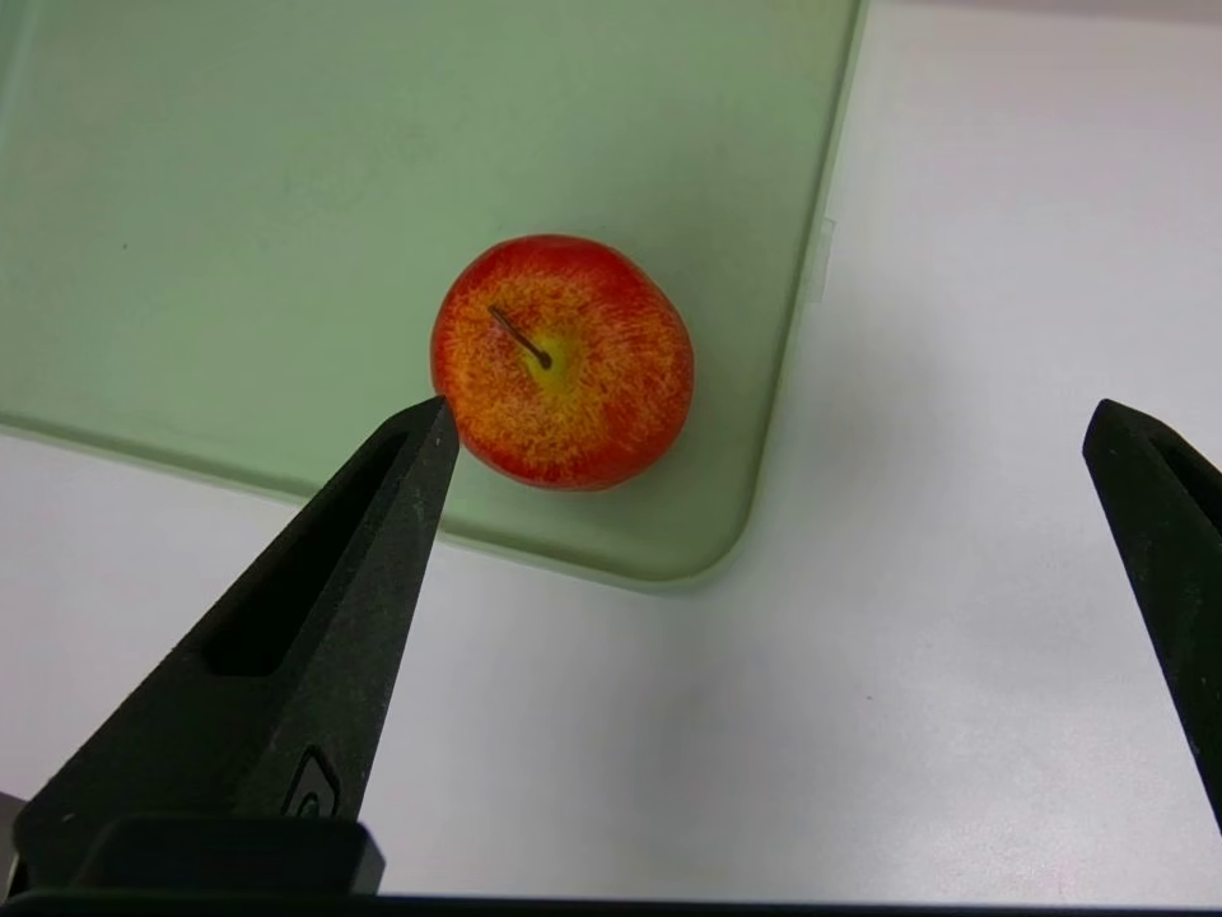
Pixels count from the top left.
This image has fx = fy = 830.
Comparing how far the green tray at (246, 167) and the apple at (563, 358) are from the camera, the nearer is the apple.
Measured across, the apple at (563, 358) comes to 7.6 cm.
